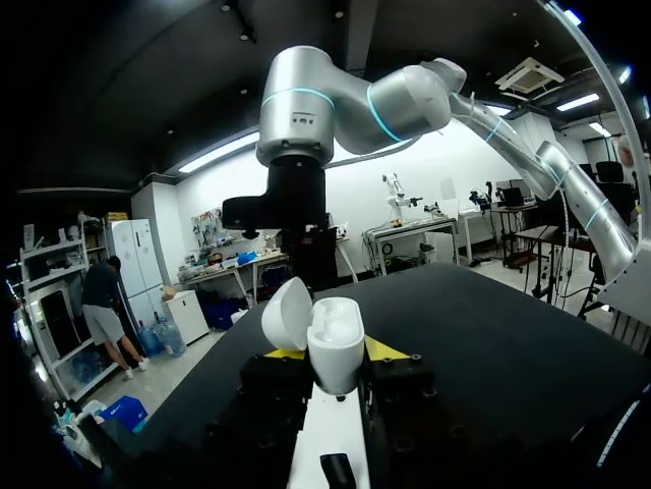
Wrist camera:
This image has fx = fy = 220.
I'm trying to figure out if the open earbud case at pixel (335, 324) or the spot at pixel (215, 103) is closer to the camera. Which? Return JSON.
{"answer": "open earbud case at pixel (335, 324)"}
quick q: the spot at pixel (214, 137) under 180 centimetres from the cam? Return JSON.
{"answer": false}
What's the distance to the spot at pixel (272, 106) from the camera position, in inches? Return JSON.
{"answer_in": 7.7}
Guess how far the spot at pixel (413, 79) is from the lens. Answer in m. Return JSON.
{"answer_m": 0.188}
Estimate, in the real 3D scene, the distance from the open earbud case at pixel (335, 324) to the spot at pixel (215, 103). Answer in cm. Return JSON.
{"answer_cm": 355.0}
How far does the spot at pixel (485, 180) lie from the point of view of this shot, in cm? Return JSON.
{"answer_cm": 283.9}
